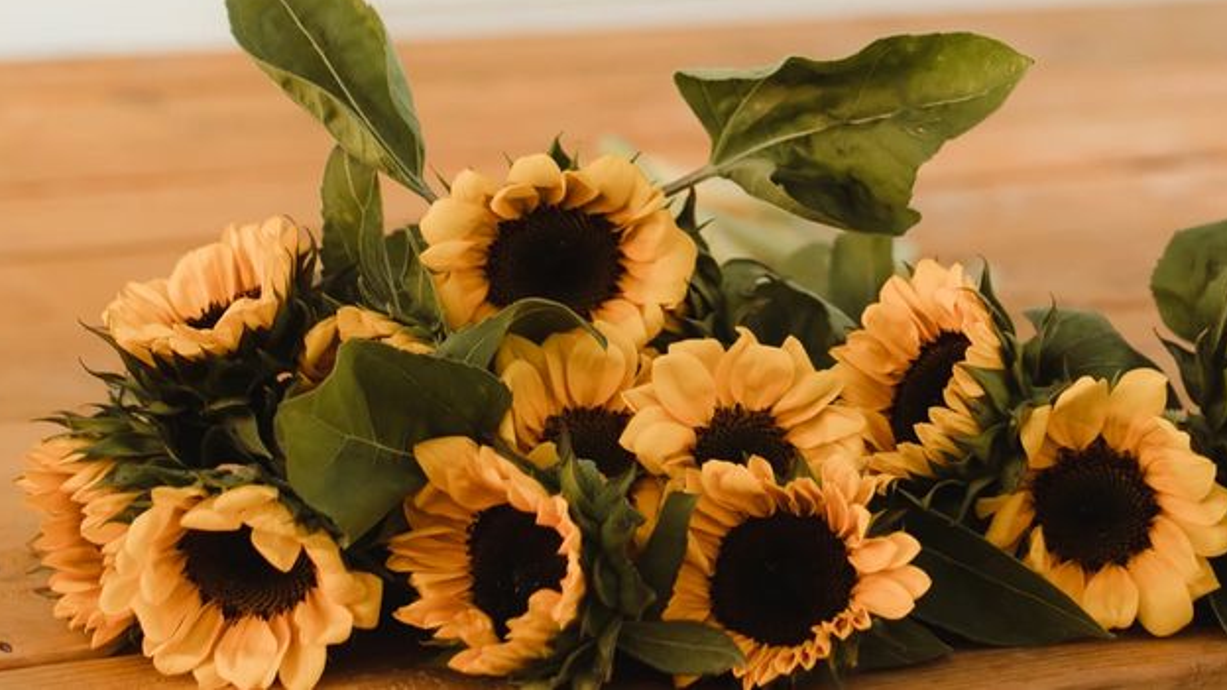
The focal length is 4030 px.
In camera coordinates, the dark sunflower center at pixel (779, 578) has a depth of 128.6 centimetres.
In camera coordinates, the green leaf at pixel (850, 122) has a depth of 131.7 centimetres.
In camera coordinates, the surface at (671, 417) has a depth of 129.4 centimetres.
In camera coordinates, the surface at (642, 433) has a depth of 128.4 centimetres.
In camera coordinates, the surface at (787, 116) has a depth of 132.7 centimetres.
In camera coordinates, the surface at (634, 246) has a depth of 131.7 centimetres.
